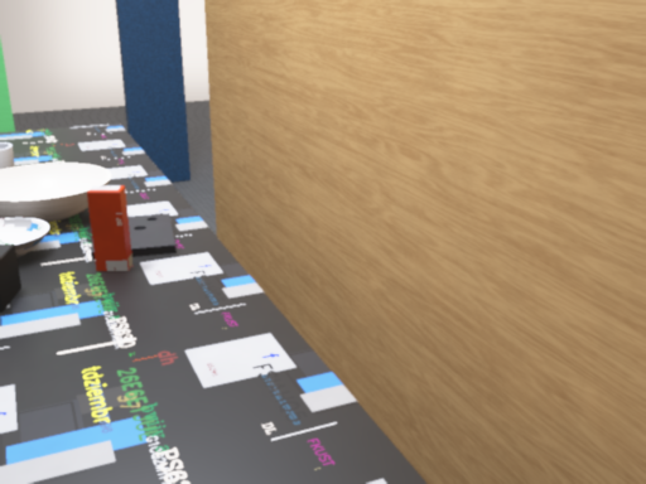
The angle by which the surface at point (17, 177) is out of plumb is 32°.
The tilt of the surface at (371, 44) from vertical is 0°.
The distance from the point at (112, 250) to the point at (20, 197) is 29.7 centimetres.
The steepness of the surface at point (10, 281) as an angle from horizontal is 90°.
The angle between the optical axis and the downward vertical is 69°.
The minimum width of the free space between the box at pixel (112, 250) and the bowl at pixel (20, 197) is 12.5 centimetres.
